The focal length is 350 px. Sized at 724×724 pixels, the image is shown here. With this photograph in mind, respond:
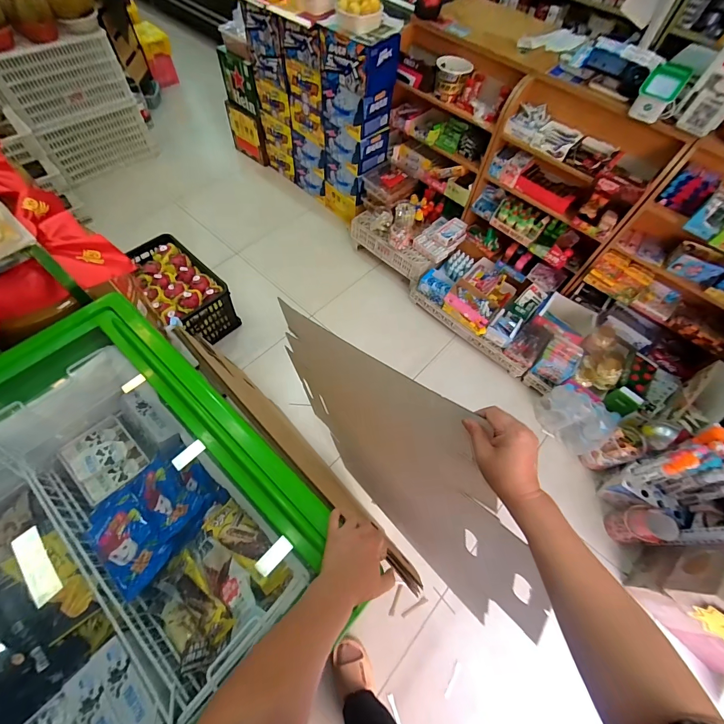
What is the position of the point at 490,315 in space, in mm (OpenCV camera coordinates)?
(598, -218, 1605)

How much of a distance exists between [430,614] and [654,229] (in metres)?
1.536

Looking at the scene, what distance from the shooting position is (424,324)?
1845 mm

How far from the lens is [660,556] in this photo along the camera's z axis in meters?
1.301

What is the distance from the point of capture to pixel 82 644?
0.654 metres

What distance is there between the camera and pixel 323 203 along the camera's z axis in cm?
210.6

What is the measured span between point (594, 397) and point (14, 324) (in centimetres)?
180.9

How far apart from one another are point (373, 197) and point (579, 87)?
0.894 metres

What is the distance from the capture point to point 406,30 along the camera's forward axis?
1.444 meters

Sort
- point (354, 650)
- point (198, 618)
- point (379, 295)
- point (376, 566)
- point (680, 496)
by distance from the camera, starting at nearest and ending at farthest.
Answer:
point (376, 566) < point (198, 618) < point (354, 650) < point (680, 496) < point (379, 295)

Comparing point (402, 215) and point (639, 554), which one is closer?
point (639, 554)

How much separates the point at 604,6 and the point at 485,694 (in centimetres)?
302.0

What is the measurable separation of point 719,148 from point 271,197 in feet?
6.463

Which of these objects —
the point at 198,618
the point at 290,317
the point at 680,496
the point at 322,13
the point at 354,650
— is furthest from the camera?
the point at 322,13

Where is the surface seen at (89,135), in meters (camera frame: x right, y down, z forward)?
(-1.567, -1.301, 1.989)

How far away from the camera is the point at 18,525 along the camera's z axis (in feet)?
2.466

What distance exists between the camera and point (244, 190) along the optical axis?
7.174 ft

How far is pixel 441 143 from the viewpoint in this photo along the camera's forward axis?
1.589m

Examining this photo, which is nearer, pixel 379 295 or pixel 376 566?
pixel 376 566

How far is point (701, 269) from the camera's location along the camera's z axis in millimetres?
1194

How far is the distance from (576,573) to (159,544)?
74.5 cm

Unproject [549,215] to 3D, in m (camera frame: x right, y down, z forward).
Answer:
(0.777, -0.608, 1.434)

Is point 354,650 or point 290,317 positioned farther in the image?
point 354,650
